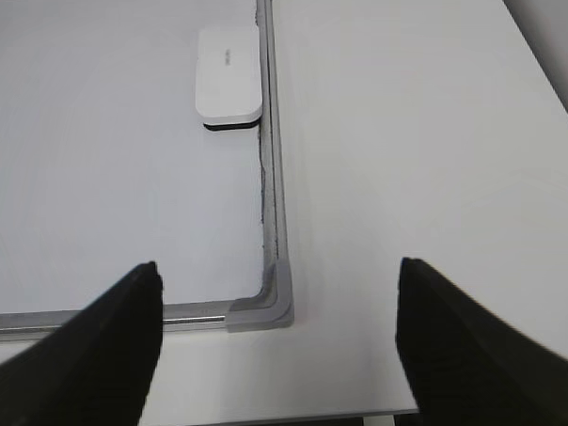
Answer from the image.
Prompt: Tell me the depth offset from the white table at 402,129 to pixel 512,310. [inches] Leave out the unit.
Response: -3.8

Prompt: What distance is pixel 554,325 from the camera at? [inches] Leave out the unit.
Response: 12.5

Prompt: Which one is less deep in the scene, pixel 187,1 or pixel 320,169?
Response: pixel 320,169

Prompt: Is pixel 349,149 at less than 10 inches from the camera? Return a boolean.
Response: false

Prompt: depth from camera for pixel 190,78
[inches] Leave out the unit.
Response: 18.1

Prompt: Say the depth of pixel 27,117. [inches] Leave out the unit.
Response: 17.1

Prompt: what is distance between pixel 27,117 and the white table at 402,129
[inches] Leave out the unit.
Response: 13.8

